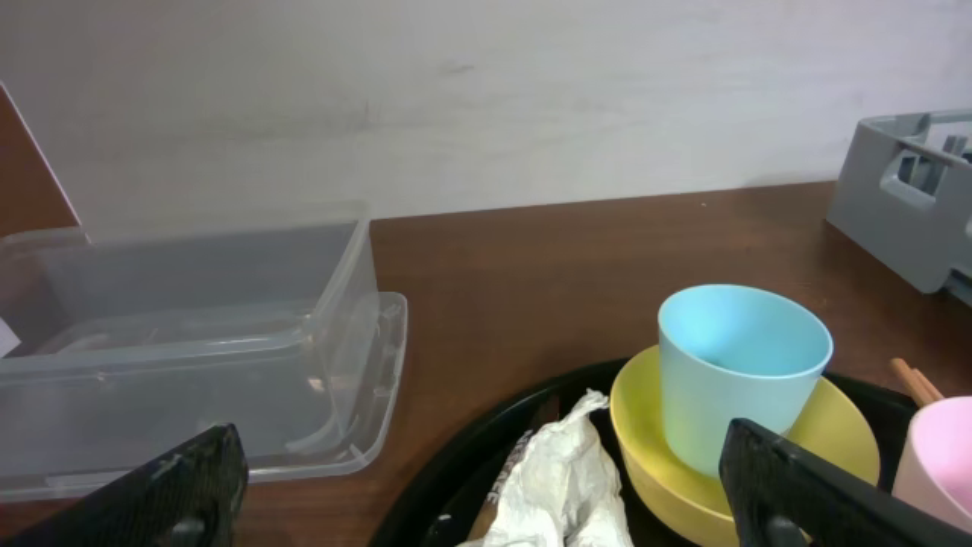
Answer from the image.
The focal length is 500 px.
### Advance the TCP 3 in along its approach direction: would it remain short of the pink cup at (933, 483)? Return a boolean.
false

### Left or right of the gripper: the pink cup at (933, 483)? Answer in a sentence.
Compared with the jaws, the pink cup at (933, 483) is off to the right.

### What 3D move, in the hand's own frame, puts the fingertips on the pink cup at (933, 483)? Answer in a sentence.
In the tool frame, the offset from the fingertips to the pink cup at (933, 483) is 6.6 in to the right, 3.1 in down and 2.4 in forward.

